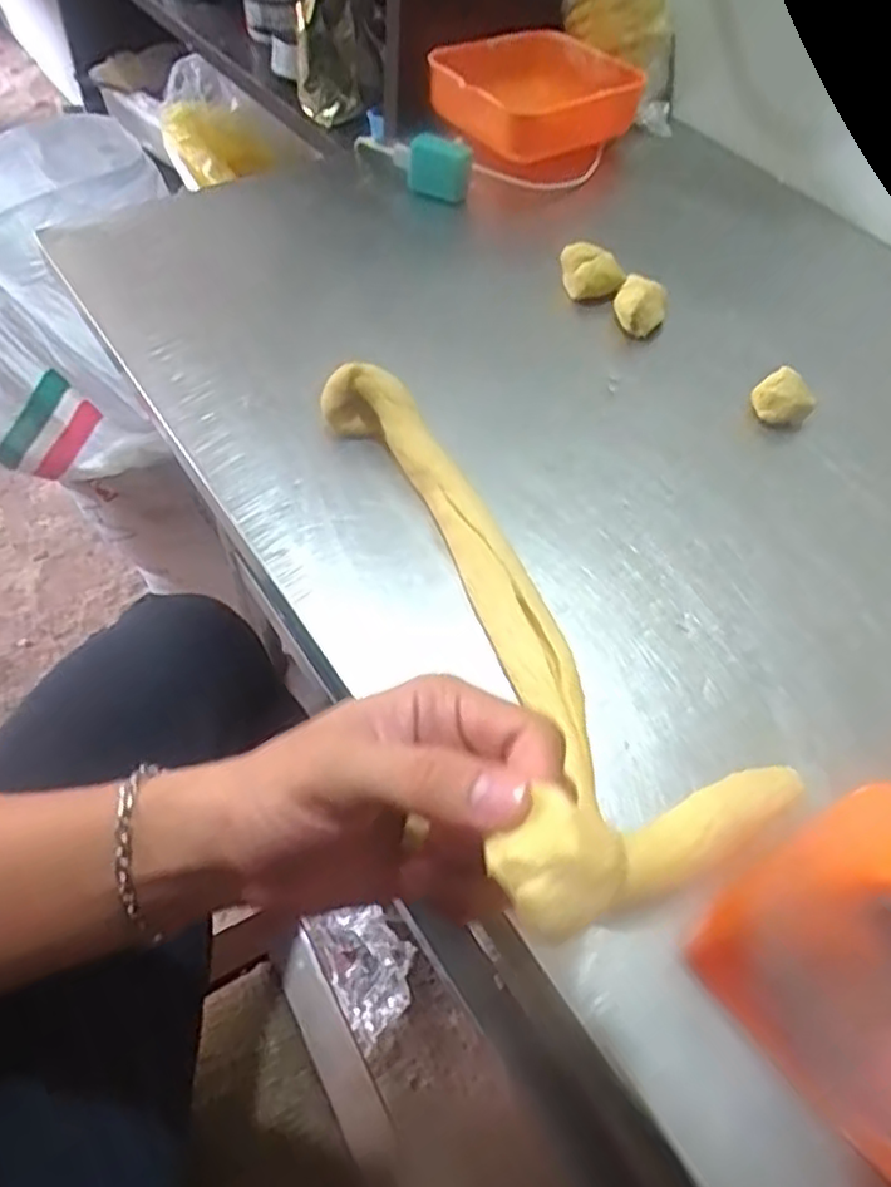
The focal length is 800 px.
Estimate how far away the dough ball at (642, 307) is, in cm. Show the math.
Edge pixels: (639, 274), (639, 340)
Actual size: about 4.6 cm
Apparent size = 340 - 274 = 66 px
Distance from the camera = focal length * actual size / apparent size = 800 * 4.6 / 66 = 55.8 cm
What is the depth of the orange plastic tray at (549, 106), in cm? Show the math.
Edge pixels: (436, 114), (643, 75)
Actual size: about 18.6 cm
Apparent size = sqrt((643 - 436)^2 + (114 - 75)^2) = 211 px
Distance from the camera = focal length * actual size / apparent size = 800 * 18.6 / 211 = 70.5 cm
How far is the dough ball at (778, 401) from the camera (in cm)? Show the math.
Edge pixels: (756, 419), (806, 384)
Actual size: about 3.9 cm
Apparent size = sqrt((806 - 756)^2 + (419 - 384)^2) = 61 px
Distance from the camera = focal length * actual size / apparent size = 800 * 3.9 / 61 = 51.1 cm
